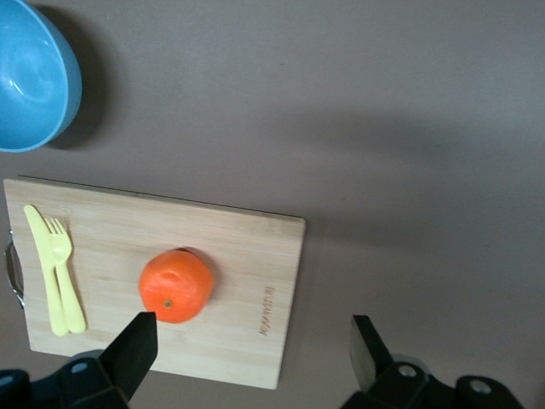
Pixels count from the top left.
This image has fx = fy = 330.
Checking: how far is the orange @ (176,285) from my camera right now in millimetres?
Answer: 325
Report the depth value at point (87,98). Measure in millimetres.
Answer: 335
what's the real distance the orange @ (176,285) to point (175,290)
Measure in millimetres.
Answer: 6
